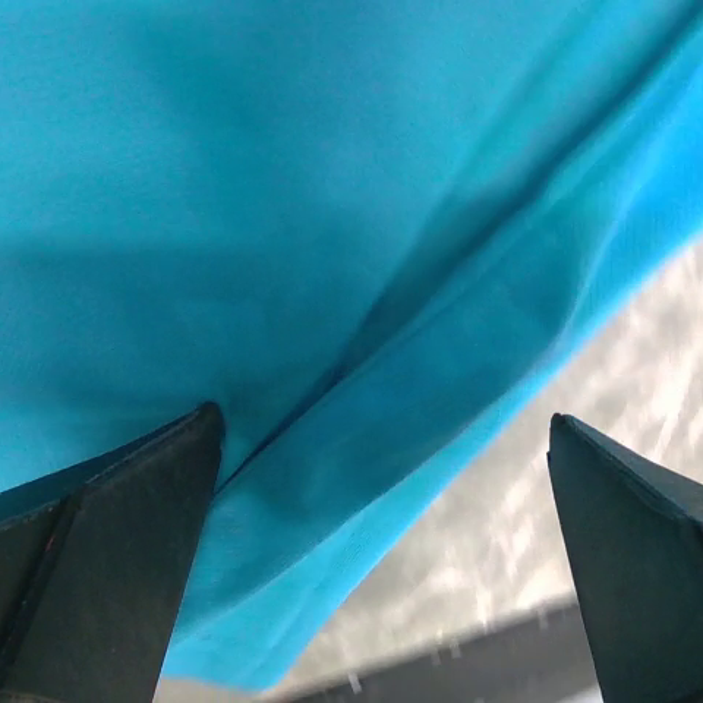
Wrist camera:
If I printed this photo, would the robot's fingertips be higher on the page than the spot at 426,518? yes
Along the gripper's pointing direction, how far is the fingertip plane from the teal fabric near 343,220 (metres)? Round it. 0.03
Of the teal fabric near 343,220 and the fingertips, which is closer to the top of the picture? the teal fabric near 343,220
